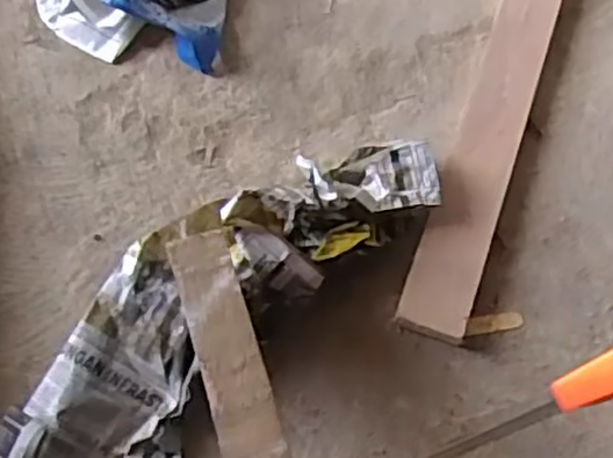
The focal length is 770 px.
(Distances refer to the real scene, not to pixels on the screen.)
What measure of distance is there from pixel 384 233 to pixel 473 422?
166 millimetres

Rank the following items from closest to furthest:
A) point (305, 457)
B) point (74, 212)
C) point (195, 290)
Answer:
1. point (195, 290)
2. point (305, 457)
3. point (74, 212)

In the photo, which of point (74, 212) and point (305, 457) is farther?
point (74, 212)

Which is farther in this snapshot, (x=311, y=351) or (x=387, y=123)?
(x=387, y=123)

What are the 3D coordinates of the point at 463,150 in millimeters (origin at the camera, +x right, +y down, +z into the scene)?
(140, -70, 682)

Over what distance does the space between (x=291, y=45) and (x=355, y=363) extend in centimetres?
32.3

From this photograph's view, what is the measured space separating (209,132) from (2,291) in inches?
8.79

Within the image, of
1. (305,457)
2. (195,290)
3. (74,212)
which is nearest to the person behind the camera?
(195,290)

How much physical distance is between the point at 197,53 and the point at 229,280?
278 millimetres

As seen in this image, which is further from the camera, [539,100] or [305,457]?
[539,100]

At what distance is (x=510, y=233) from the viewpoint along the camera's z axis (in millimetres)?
667

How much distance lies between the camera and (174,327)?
59.3cm

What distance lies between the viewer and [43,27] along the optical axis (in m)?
0.764

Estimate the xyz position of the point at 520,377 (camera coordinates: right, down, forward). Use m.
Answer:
(0.171, 0.118, 0.611)

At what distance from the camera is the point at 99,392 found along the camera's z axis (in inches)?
22.95

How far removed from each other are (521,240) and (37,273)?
413 millimetres

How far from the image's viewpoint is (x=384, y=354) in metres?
0.626

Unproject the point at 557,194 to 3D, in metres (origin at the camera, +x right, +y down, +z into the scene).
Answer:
(0.227, -0.032, 0.690)

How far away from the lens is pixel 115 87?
0.736 meters

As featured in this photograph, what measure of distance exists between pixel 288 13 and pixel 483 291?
1.128 ft

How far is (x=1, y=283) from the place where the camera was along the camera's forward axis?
648mm

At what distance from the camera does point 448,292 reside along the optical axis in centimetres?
62.8

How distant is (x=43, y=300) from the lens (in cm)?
64.5
